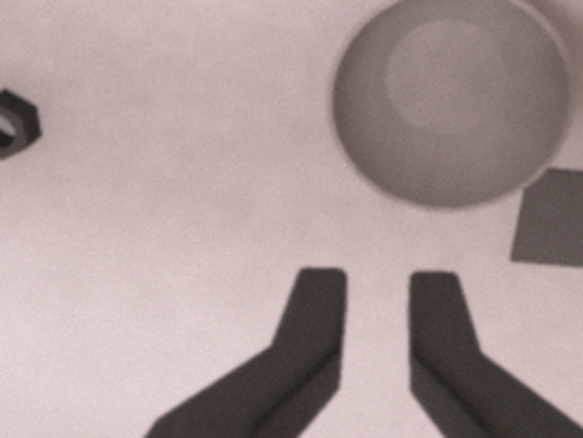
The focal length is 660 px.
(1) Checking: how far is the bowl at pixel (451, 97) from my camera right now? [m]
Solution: ~0.338 metres
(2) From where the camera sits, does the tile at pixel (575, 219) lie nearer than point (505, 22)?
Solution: No
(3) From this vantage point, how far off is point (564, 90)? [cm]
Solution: ~29.4 centimetres
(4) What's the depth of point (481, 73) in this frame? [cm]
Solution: ~32.8 centimetres
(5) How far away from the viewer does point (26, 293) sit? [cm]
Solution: ~46.6 centimetres
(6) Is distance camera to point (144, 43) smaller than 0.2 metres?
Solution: No
